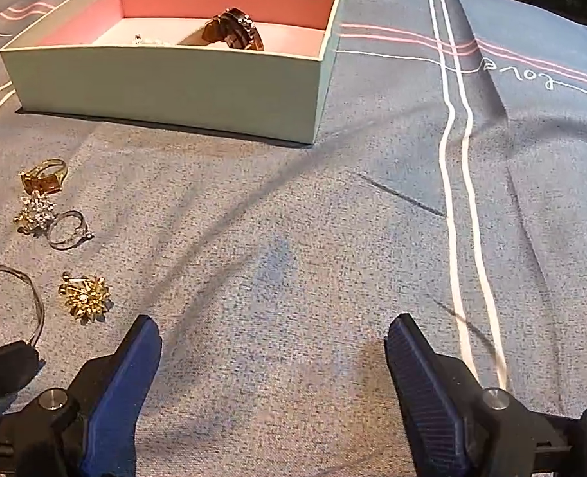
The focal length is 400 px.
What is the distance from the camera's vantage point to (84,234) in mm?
150

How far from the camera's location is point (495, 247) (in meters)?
0.16

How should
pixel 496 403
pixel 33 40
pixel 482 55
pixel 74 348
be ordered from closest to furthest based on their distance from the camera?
pixel 496 403 < pixel 74 348 < pixel 33 40 < pixel 482 55

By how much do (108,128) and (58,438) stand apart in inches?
7.03

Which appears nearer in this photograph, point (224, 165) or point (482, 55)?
point (224, 165)

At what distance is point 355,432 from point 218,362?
46 mm

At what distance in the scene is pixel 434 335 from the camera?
0.13m

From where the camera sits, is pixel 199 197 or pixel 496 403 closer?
pixel 496 403

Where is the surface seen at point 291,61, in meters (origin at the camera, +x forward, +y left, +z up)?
(0.161, 0.000, 0.077)

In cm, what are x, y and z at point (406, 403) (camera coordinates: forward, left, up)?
(9.7, -3.1, -4.4)

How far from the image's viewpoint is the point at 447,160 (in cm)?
19.2

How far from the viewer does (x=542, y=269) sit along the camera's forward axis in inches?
5.85

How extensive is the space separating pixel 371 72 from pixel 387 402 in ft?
0.69

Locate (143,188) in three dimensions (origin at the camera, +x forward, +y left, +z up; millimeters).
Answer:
(169, 68, 22)

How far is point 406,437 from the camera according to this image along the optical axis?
0.324 feet

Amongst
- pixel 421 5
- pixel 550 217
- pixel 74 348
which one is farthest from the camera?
pixel 421 5

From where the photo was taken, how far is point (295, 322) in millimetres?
128

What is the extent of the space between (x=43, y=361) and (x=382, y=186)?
0.505ft

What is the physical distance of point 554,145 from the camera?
19.9cm

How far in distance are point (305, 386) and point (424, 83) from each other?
0.21m

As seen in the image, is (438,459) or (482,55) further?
(482,55)

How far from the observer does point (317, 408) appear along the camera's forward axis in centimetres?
10.5

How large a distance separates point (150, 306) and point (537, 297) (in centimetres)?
14.9
